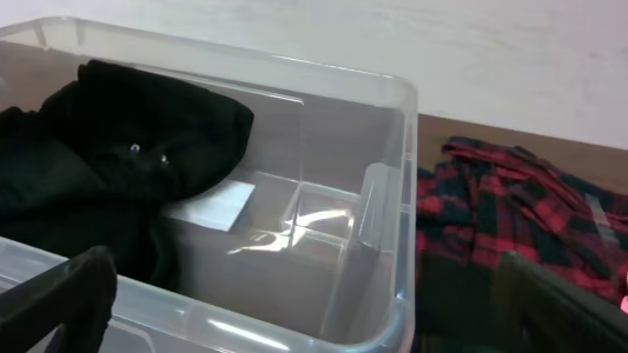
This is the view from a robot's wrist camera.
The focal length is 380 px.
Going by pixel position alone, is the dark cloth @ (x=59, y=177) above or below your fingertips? above
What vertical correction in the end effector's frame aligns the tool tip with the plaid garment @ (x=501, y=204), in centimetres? down: 12.1 cm
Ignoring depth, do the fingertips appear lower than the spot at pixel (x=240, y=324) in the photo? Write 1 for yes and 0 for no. 0
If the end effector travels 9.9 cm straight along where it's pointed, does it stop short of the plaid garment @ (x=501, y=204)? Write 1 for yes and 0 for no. 1
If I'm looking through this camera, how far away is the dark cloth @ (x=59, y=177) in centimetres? about 27.2 cm
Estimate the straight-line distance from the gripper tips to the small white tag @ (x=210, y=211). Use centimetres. about 26.7 cm
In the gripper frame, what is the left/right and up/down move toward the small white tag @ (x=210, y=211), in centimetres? left: 8.5 cm, then down: 13.2 cm
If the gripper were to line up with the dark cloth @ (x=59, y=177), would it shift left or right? left
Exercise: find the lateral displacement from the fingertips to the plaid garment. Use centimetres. right: 17.5 cm
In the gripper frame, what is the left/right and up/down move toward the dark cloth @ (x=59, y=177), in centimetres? left: 17.6 cm, then down: 6.6 cm
